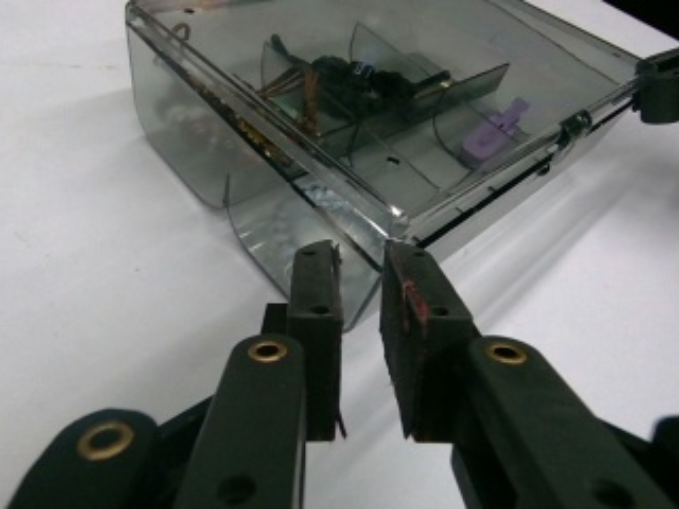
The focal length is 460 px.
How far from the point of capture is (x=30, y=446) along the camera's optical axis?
0.11 meters

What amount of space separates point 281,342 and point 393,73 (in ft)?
0.60

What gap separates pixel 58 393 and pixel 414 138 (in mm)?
174

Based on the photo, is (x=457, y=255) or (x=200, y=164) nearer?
(x=200, y=164)

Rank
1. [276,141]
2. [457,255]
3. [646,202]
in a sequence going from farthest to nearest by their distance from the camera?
[646,202] → [457,255] → [276,141]

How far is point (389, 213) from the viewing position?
0.10 meters

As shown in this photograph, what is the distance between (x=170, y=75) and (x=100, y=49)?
0.09m

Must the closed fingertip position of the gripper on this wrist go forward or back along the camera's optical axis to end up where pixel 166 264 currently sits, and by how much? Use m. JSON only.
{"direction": "forward", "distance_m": 0.034}

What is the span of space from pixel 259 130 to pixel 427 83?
0.391 ft

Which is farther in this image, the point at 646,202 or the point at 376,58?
the point at 646,202

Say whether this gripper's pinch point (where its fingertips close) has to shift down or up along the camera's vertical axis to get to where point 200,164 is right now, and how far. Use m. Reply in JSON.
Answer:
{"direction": "up", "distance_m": 0.038}

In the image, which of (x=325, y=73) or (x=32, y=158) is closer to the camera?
(x=32, y=158)

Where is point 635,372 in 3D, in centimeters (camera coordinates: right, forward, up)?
(11.0, 17.6, -4.4)

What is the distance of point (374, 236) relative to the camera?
100 millimetres

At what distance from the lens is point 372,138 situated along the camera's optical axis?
0.19 m

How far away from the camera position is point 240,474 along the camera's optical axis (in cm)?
4.8

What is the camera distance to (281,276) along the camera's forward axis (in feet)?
0.49

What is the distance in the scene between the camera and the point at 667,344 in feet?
0.62

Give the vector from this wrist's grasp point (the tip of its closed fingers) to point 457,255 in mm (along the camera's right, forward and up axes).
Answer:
(43, 73, 7)

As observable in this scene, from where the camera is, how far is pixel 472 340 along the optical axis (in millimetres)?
71

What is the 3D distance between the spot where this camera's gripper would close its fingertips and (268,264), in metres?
0.05

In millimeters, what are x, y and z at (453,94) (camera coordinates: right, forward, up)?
(54, 225, 77)

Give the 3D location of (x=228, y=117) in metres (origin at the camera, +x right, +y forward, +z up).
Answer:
(-0.032, 0.130, 0.039)

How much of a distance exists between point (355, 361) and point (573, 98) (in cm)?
17.2

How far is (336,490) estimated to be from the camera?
121 millimetres

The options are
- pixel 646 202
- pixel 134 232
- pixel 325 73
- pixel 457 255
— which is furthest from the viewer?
pixel 646 202

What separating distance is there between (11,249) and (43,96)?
0.252 ft
